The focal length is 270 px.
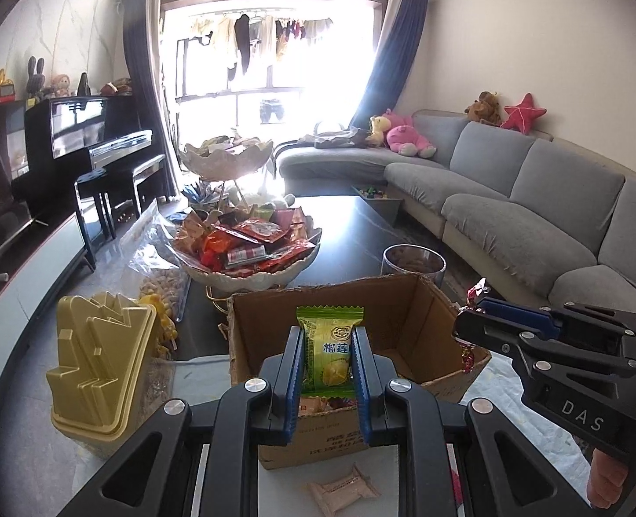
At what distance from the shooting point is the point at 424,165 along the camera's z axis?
72.28 inches

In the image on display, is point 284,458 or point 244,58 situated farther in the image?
point 244,58

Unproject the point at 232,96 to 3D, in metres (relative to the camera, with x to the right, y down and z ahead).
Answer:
(-1.294, -2.418, 3.366)

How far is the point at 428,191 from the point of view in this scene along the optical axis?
4.455 ft

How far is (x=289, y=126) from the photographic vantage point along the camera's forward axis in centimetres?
381.2

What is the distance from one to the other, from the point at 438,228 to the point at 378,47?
206.4 centimetres

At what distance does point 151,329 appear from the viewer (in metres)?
0.287

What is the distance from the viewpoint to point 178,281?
48.8cm

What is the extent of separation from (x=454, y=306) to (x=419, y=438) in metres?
0.247

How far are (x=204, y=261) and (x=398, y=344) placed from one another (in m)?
0.353

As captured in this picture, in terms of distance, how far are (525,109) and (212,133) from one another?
3872 millimetres

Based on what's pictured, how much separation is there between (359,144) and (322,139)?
331 millimetres

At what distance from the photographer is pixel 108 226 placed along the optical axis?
1.602 meters

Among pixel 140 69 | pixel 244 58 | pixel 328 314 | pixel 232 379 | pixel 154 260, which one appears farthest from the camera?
pixel 244 58

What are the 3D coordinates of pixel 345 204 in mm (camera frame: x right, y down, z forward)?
(98, -197, 971)

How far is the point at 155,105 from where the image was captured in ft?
5.944

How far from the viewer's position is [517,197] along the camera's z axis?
1.265 metres

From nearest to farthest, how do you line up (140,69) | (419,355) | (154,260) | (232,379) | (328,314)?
(328,314), (232,379), (419,355), (154,260), (140,69)

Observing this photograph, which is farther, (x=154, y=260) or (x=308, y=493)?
(x=154, y=260)

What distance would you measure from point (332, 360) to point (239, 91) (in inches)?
168.07

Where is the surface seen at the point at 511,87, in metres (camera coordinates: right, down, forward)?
(1.452, -1.323, 1.346)

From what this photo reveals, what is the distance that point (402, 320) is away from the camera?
14.09 inches

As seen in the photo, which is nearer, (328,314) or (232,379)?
(328,314)
